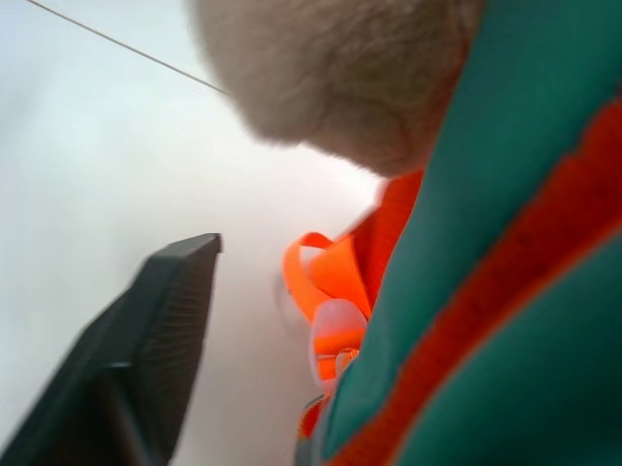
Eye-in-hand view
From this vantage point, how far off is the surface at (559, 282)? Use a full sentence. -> From the look of it, the surface at (559, 282) is 52 mm from the camera.
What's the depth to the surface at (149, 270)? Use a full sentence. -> The surface at (149, 270) has a depth from the camera of 74 mm.
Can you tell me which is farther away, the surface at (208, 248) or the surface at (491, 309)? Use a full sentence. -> Seen from the camera, of the surface at (208, 248) and the surface at (491, 309) the further one is the surface at (208, 248).
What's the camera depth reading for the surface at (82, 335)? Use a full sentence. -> The photo places the surface at (82, 335) at a depth of 64 mm.
